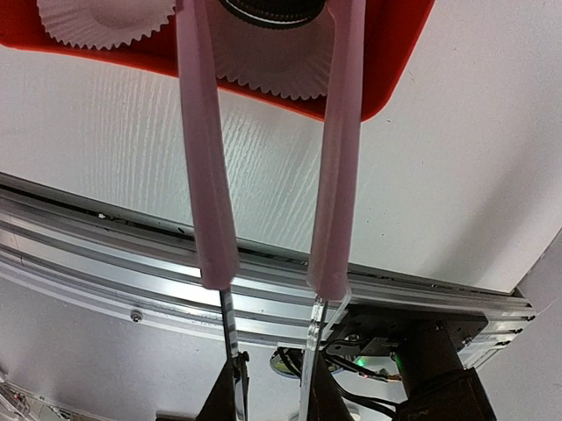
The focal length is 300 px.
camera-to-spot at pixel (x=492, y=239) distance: 23.4 cm.
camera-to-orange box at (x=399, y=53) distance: 10.2 cm.
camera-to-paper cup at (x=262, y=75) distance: 13.7 cm.
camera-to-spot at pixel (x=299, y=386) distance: 33.5 cm.
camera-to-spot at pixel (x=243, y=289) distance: 23.0 cm.
